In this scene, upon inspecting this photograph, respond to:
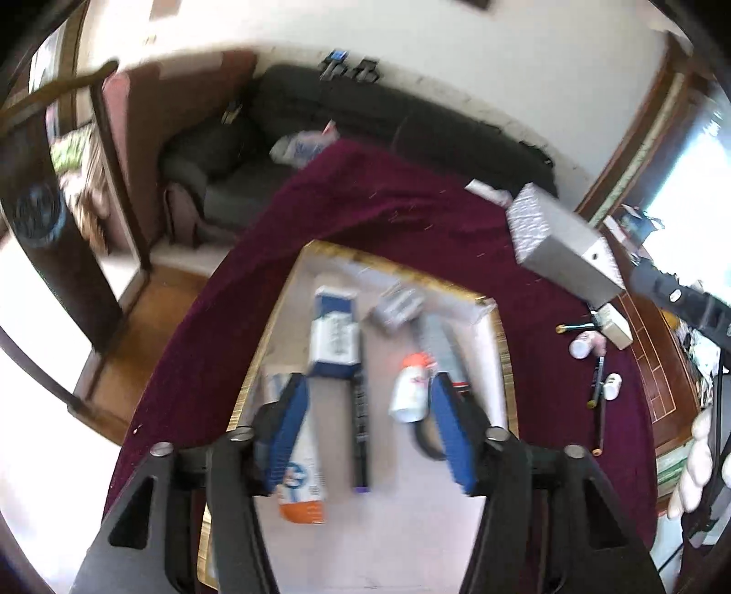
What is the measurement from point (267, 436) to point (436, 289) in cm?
25.7

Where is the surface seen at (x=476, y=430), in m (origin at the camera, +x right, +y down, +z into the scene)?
(0.033, 0.037, 0.074)

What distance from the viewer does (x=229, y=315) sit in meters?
0.227

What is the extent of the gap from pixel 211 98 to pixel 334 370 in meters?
1.316

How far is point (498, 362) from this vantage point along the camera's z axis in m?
0.267

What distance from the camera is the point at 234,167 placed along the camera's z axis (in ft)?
3.102

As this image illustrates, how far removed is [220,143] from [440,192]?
92.1cm

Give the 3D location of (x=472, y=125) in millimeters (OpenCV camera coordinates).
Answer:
(547, -945, 1141)

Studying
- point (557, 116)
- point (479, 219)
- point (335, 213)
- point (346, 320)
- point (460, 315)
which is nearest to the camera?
point (346, 320)

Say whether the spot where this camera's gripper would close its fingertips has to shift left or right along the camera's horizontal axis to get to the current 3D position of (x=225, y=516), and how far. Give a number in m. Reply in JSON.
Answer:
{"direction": "left", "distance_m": 0.030}

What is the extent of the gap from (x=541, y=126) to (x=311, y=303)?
1757mm

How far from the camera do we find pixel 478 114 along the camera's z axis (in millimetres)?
1190

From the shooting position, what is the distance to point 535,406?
0.921ft

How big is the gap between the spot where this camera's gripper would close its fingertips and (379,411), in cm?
11.0

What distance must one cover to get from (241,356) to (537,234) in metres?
0.507

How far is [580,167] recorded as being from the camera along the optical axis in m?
1.244

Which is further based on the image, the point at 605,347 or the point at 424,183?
the point at 424,183

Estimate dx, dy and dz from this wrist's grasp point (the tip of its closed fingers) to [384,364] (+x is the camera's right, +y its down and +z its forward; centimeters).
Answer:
(1.8, 1.7, 12.7)

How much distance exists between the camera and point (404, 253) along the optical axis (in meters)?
0.367

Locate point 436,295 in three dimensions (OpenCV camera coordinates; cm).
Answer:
(7.7, -1.5, 30.3)

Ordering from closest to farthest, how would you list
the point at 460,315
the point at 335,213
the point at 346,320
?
the point at 346,320 < the point at 460,315 < the point at 335,213

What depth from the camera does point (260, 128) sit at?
108.5cm

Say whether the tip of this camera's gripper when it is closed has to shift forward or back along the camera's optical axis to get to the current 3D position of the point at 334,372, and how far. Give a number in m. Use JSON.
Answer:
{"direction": "forward", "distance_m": 0.087}

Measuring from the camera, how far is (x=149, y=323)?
0.429 meters

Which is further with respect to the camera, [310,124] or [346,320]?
[310,124]

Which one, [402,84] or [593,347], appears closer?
[593,347]

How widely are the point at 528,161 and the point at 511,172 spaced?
0.444ft
